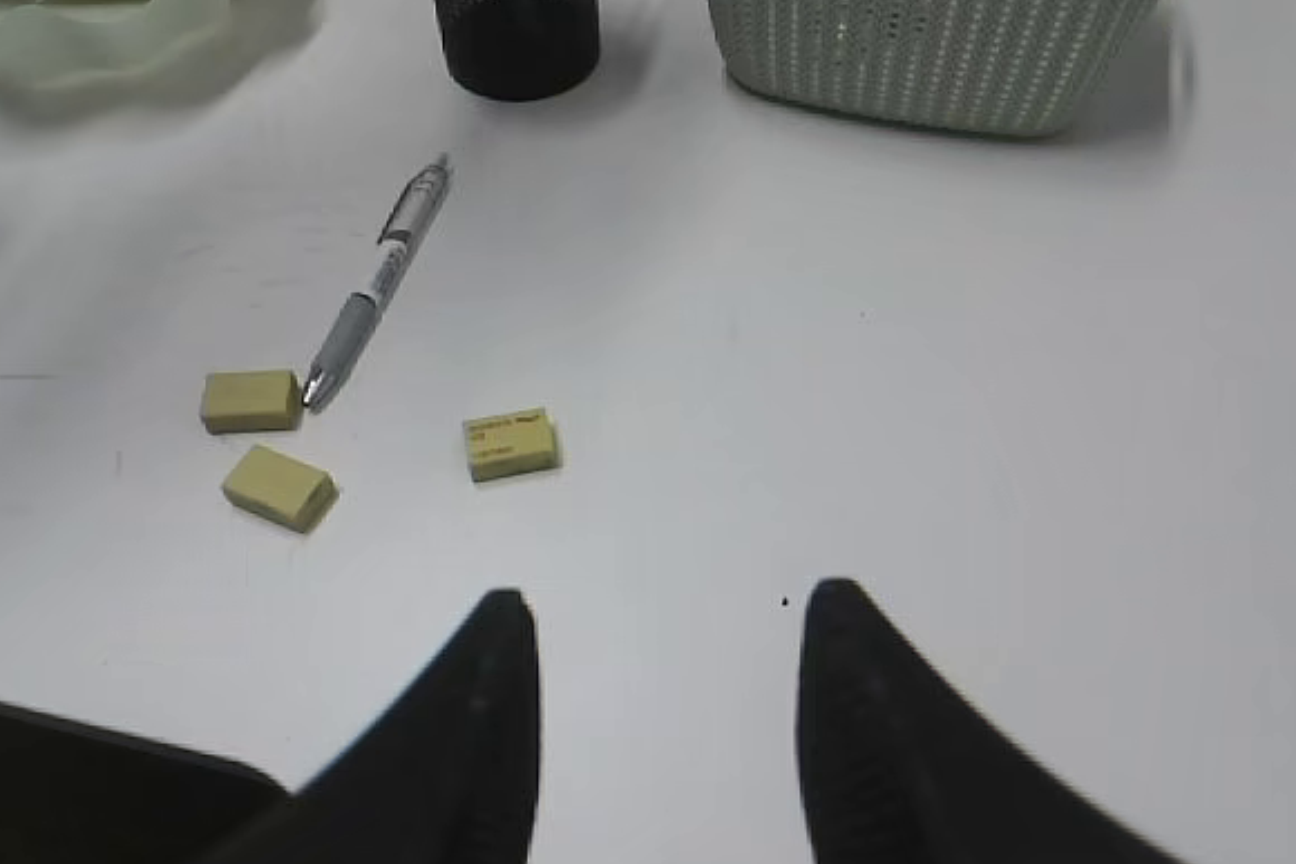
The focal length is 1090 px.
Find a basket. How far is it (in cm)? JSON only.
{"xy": [979, 41], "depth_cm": 45.7}
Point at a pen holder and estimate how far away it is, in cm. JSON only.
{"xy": [517, 12], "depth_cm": 48.6}
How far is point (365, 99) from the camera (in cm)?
51.3
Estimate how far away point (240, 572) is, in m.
0.372
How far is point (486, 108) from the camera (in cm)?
51.1
